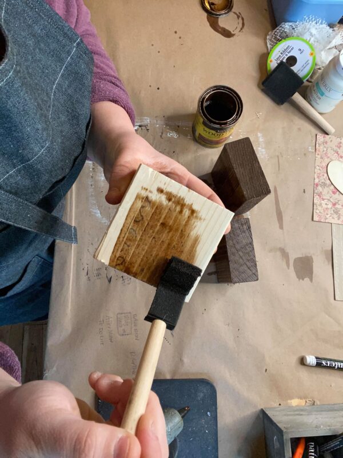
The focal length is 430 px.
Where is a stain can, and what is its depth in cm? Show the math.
Pixel: (216, 115)
Edge pixels: (204, 146), (228, 86)
Span in the image = sqrt((228 - 204)**2 + (146 - 86)**2) = 65 px
Real span ~ 7.3 cm
Distance from the camera = focal length * real span / span in the image = 430 * 7.3 / 65 = 48.3 cm
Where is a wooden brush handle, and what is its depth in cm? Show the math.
Pixel: (143, 376)
Edge pixels: (128, 430), (160, 320)
Span in the image = sqrt((160 - 128)**2 + (430 - 320)**2) = 115 px
Real span ~ 7.9 cm
Distance from the camera = focal length * real span / span in the image = 430 * 7.9 / 115 = 29.5 cm
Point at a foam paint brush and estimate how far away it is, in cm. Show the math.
Pixel: (160, 322)
Edge pixels: (126, 430), (183, 261)
Span in the image = sqrt((183 - 126)**2 + (430 - 261)**2) = 178 px
Real span ~ 13.6 cm
Distance from the camera = focal length * real span / span in the image = 430 * 13.6 / 178 = 32.9 cm
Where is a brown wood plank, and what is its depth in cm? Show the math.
Pixel: (161, 228)
Edge pixels: (98, 247), (228, 210)
Span in the image = sqrt((228 - 98)**2 + (247 - 210)**2) = 135 px
Real span ~ 10.8 cm
Distance from the camera = focal length * real span / span in the image = 430 * 10.8 / 135 = 34.4 cm
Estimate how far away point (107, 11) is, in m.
0.56
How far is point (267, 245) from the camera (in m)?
0.52
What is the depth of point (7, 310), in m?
0.50
